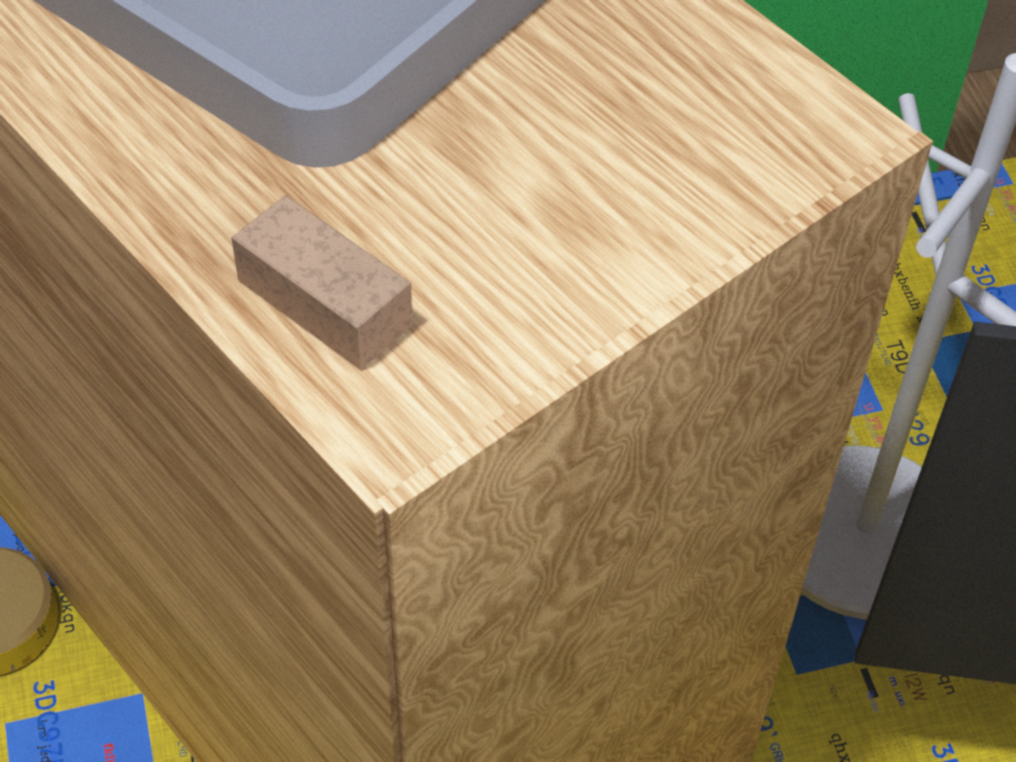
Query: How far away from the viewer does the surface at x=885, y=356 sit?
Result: 141.0 cm
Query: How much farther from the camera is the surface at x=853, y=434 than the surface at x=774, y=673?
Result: 26.8 cm
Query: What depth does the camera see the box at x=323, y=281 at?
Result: 65.0 cm
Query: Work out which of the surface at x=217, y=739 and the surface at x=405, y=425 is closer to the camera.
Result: the surface at x=405, y=425
